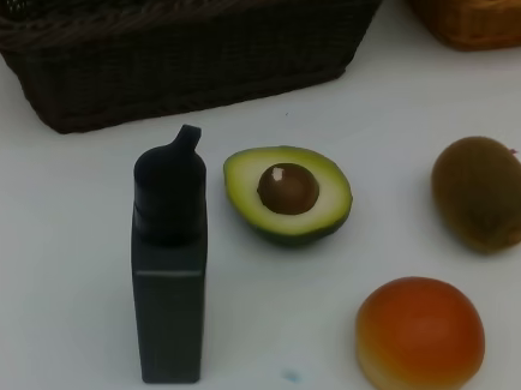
Query: A vertical partition drawn in the image halfway between the halved avocado and the bottle at [171, 173] splits the picture in two. Which part holds the halved avocado: left or right?
Result: Right
Query: To bring the dark basket at [99, 60] to the middle of the view, should the viewport pan right or left?
Result: Left
Query: Suppose someone mistakenly exchanged the positions of the halved avocado and the bottle at [171, 173]. Would the bottle at [171, 173] end up on the left or right of the halved avocado from this camera's view?
Result: Right
Query: For a time-of-flight sensor at the lens, would the halved avocado or the bottle at [171, 173] return its echo later? Answer the bottle at [171, 173] or the halved avocado.
Result: The halved avocado
Query: Turning the image 90 degrees clockwise, in which half would the tan basket at [466, 21] land, bottom or top?
Result: Bottom
Query: Suppose the dark basket at [99, 60] moved straight down the image without any sideways drift. Would it end up in the right half of the frame?
Result: No
